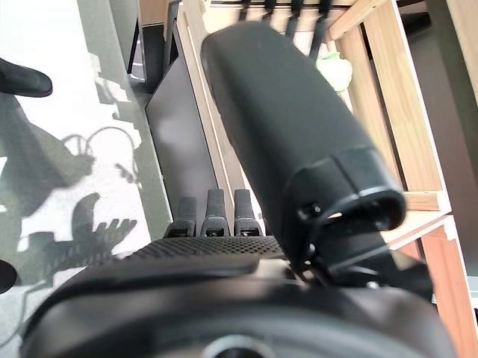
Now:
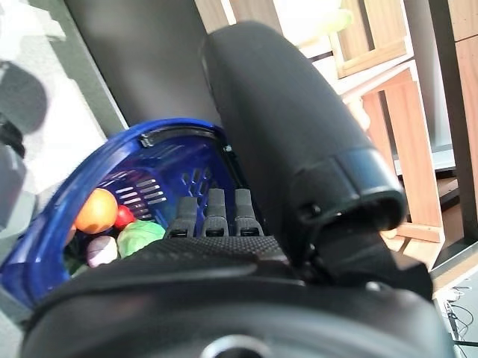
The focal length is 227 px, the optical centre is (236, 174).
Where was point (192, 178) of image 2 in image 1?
hidden
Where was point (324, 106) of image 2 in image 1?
on the gripper
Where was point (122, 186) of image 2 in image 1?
hidden
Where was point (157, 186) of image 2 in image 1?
hidden
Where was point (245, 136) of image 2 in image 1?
on the gripper
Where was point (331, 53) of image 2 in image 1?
hidden
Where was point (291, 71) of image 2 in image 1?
on the gripper
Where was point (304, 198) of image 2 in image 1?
on the gripper
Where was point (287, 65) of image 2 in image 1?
on the gripper
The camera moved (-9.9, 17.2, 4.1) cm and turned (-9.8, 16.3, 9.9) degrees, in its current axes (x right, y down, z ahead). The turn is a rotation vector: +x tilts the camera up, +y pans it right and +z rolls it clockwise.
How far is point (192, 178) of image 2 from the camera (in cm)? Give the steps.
In image 1: hidden, so can't triangulate
Estimated depth ≈ 43.3 cm
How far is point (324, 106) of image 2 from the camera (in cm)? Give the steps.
In image 1: it moves with the camera, so can't triangulate
Estimated depth ≈ 6.1 cm
